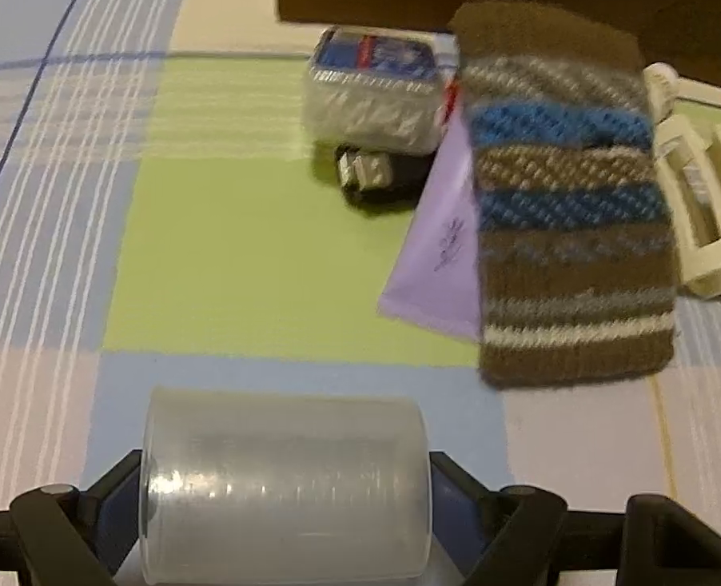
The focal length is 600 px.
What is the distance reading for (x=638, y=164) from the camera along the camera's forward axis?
0.711ft

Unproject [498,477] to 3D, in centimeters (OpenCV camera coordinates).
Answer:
(5.0, 6.4, 20.0)

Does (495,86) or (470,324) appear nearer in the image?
(495,86)

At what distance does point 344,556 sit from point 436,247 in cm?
12.8

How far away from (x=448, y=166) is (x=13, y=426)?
0.193m

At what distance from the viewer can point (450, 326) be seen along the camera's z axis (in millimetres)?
224

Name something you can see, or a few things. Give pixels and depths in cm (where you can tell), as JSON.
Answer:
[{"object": "clear plastic cup", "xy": [285, 485]}, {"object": "checked tablecloth", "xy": [65, 209], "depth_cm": 23.7}, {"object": "clear wrapped pack", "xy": [377, 89]}, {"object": "purple packet", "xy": [437, 241], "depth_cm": 22.5}, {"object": "striped knitted sock", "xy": [569, 209], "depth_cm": 21.0}]

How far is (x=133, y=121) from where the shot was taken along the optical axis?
0.265 metres

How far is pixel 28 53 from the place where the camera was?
28.6cm

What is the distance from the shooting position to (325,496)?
13.0 cm

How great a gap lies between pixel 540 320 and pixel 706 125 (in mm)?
221

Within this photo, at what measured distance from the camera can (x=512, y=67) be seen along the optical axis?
0.200 m

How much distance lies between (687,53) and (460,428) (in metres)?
0.287

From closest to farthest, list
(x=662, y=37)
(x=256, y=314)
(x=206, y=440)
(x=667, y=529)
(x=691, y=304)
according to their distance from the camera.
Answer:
(x=667, y=529) < (x=206, y=440) < (x=256, y=314) < (x=691, y=304) < (x=662, y=37)

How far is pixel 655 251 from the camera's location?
0.705 feet

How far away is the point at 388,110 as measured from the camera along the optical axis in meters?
0.224

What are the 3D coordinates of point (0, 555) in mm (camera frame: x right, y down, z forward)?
(-58, 43, 78)
